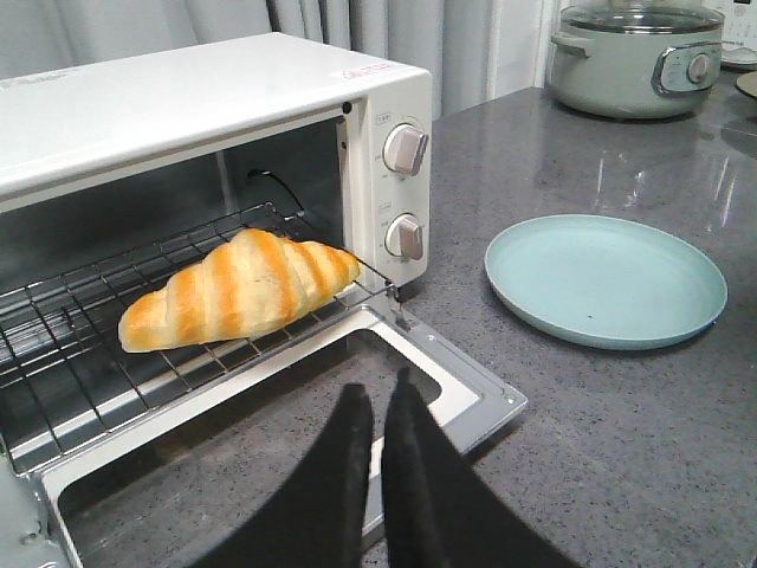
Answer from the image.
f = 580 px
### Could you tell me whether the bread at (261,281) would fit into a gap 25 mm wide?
nope

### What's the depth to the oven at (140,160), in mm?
307 mm

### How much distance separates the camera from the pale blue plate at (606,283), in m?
0.530 m

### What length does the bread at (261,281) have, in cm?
13.5 cm

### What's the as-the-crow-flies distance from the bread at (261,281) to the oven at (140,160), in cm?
9.6 cm

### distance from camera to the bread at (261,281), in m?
0.353 m

